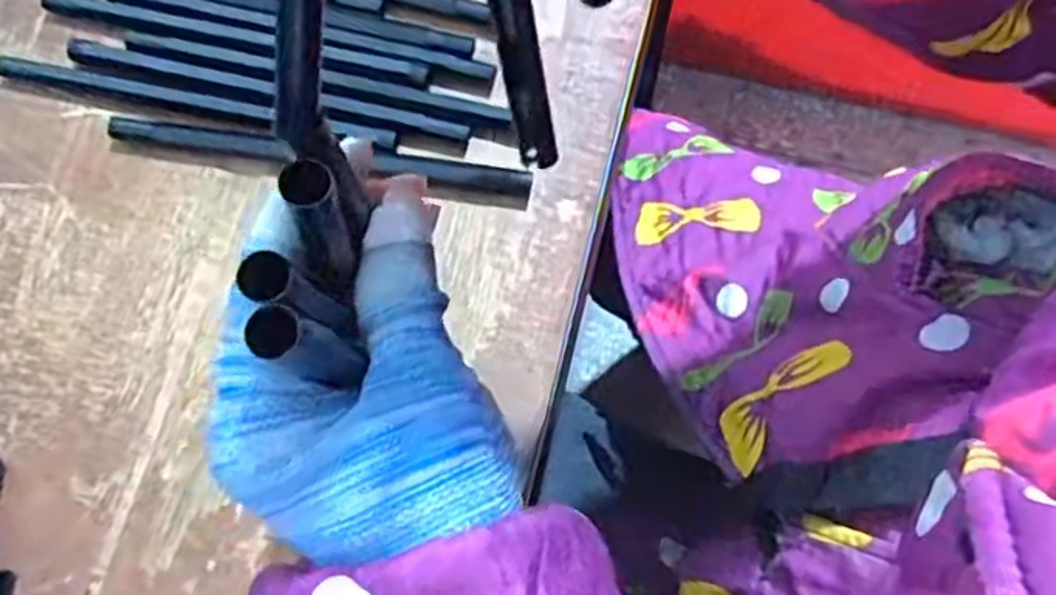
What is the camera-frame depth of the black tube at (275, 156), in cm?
37.9
